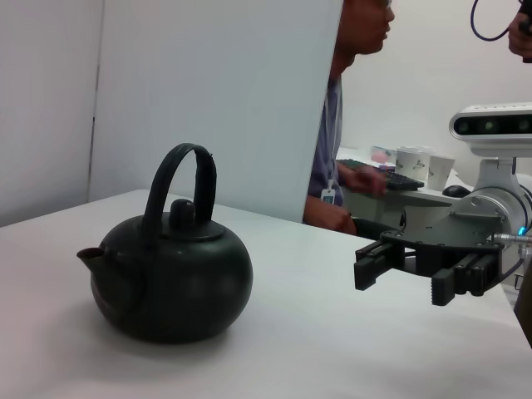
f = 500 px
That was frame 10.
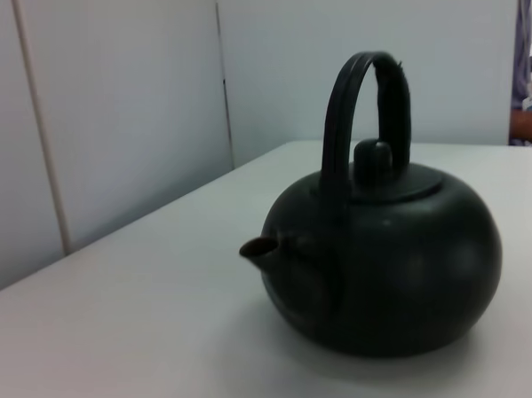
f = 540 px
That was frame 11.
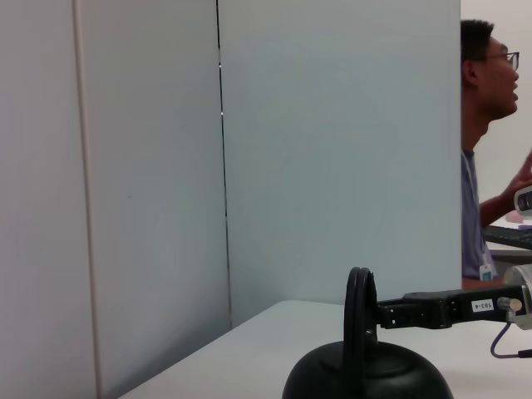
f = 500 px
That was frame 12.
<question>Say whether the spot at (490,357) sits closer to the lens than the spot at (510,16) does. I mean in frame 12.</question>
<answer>Yes</answer>
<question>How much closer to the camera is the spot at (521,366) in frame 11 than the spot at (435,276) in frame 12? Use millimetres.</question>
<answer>519 mm</answer>
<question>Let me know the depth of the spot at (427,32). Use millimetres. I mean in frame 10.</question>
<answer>2211 mm</answer>
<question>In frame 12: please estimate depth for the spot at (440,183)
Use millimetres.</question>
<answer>770 mm</answer>
